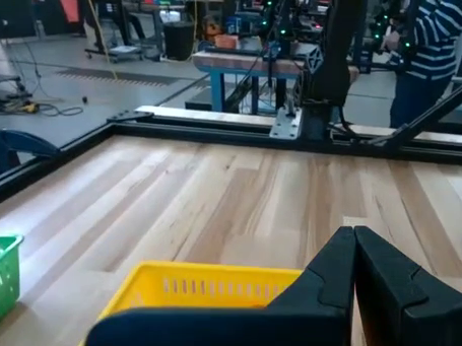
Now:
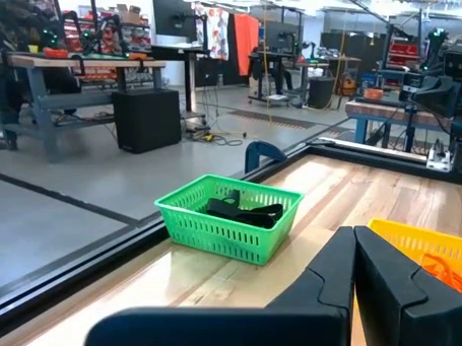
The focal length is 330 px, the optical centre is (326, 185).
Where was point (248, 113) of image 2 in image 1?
[88, 71]
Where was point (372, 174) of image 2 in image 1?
[200, 153]
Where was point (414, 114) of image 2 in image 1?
[273, 62]
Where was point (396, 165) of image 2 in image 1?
[232, 138]
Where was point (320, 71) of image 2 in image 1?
[176, 15]
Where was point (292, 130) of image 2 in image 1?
[151, 88]
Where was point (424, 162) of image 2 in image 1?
[269, 129]
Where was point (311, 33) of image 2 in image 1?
out of view
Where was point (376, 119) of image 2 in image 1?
[232, 71]
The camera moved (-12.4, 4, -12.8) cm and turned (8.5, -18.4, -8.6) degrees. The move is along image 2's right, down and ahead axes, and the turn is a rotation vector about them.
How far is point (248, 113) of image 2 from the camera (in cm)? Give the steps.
In image 1: (88, 71)
Lens distortion: small
With the camera's turn undone = (88, 71) rotated by (-8.5, 18.4, 8.6) degrees = (240, 115)
Disparity in x = 240 - 248 = -8 px, too small to triangulate
Depth ≈ 502.6 cm
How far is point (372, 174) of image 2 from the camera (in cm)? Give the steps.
In image 1: (200, 153)
Lens distortion: small
With the camera's turn undone = (200, 153) rotated by (-8.5, 18.4, 8.6) degrees = (314, 193)
Disparity in x = 314 - 372 = -58 px
Pixels from centre = 314 - 326 = -12 px
Depth = (focal length × move right - pixels from centre × move ahead) / disparity = (330 × (-12.4) - (-12) × (-12.8)) / (-58) = (-4092 - 153.6) / (-58) = -4245.6 / (-58) = 73.2 cm
